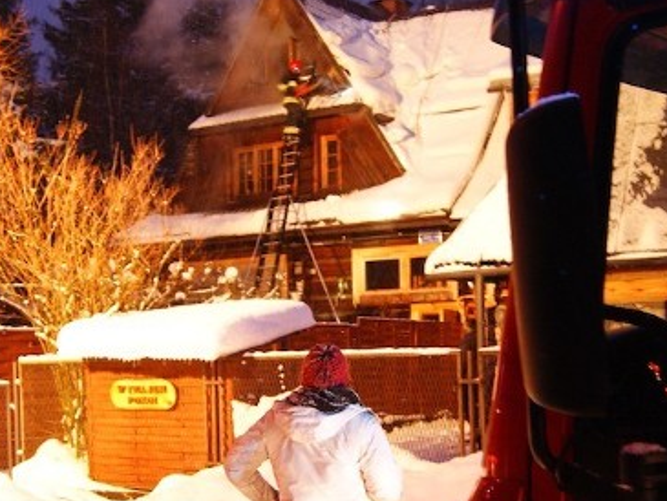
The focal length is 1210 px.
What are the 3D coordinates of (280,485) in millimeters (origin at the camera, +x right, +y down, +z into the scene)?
(-226, 1000, 5100)

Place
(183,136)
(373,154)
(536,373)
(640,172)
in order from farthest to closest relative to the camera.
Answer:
(183,136) > (373,154) > (640,172) > (536,373)

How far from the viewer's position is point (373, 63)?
31.5 metres

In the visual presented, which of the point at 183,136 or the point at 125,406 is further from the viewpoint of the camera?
the point at 183,136

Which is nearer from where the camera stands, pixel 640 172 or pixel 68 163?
pixel 640 172

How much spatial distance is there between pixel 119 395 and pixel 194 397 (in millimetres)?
1057

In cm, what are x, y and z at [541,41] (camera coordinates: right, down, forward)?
(51, -51, 299)

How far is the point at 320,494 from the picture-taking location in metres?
4.97

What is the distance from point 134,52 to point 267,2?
23.2m

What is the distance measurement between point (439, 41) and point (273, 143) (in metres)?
5.25

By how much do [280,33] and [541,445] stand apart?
1173 inches

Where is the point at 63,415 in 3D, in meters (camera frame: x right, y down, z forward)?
(-3.53, 2.16, 15.68)

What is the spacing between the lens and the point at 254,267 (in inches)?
1187

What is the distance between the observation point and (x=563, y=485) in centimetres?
259

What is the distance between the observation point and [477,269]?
1403 centimetres

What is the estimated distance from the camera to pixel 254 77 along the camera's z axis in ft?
107

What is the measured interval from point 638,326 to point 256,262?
2734 centimetres

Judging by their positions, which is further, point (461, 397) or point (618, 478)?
point (461, 397)

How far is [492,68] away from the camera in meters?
29.6

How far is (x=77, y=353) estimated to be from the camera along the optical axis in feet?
44.0

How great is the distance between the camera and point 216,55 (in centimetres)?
5366

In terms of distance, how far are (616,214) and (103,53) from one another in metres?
52.5

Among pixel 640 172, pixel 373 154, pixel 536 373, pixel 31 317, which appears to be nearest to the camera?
pixel 536 373
